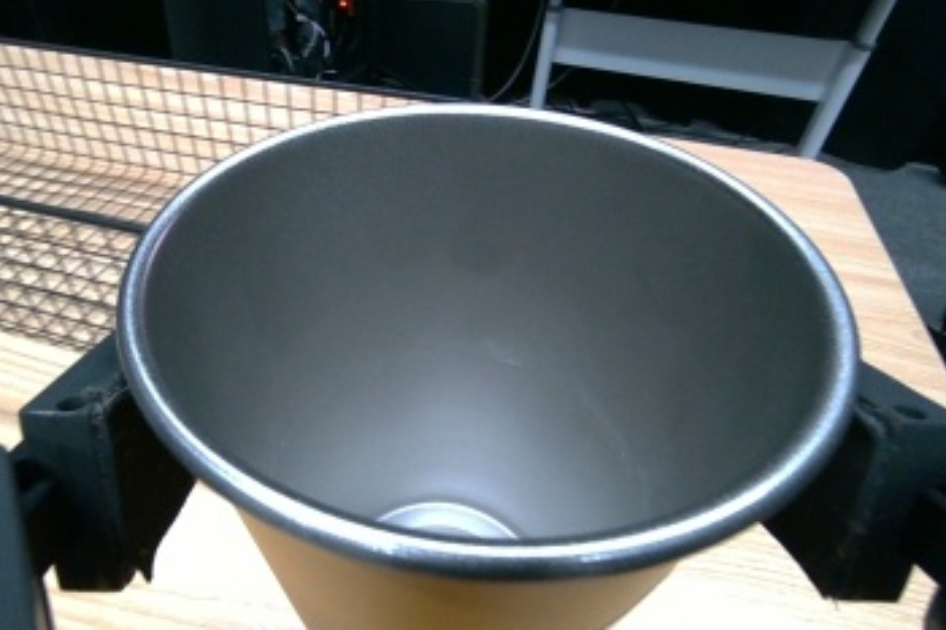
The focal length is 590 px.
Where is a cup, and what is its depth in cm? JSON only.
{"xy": [479, 333], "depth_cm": 12.2}
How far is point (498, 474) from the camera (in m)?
0.13
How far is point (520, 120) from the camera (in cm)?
9.8
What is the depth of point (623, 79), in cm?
197.0
